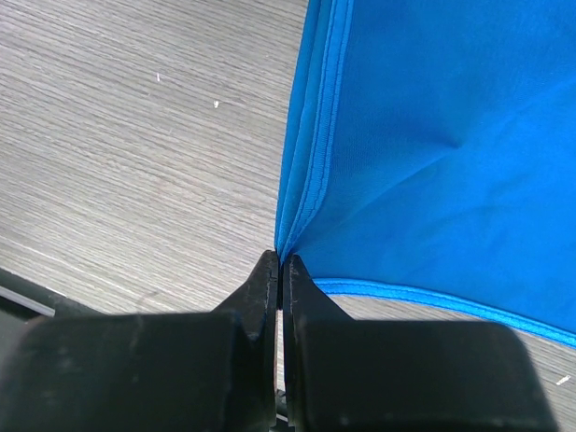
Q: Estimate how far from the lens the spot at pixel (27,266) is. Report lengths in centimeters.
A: 27 centimetres
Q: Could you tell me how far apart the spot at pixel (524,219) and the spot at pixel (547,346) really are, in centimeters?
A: 8 centimetres
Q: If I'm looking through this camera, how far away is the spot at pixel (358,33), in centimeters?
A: 16 centimetres
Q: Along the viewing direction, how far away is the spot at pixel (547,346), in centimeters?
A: 20 centimetres
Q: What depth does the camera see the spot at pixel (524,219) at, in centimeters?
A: 18 centimetres
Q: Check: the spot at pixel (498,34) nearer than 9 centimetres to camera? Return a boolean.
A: false
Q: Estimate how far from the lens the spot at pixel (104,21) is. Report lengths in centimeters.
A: 19 centimetres
